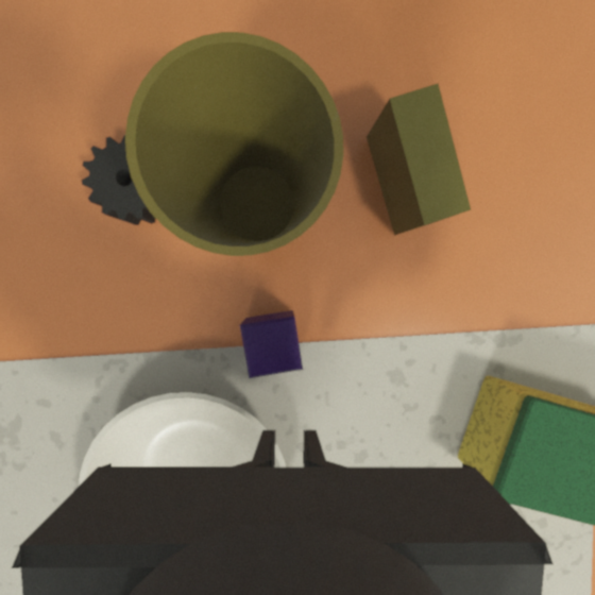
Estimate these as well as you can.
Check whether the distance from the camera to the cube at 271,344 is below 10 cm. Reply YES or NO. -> NO
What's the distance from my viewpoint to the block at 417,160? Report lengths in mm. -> 136 mm
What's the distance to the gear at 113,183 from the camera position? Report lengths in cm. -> 15.0 cm
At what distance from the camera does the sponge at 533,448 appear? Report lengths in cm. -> 14.9 cm
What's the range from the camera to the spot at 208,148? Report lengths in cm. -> 13.2 cm
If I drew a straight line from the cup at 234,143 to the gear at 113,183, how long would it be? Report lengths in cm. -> 6.7 cm
